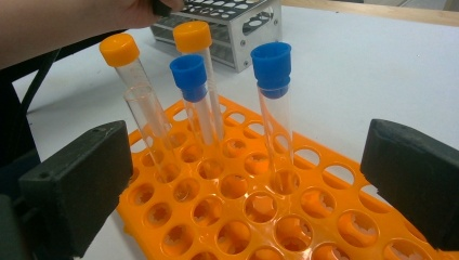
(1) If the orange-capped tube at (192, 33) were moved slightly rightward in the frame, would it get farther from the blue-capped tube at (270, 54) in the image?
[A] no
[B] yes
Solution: [A] no
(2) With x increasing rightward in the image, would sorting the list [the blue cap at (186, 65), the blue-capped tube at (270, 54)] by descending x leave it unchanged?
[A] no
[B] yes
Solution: [A] no
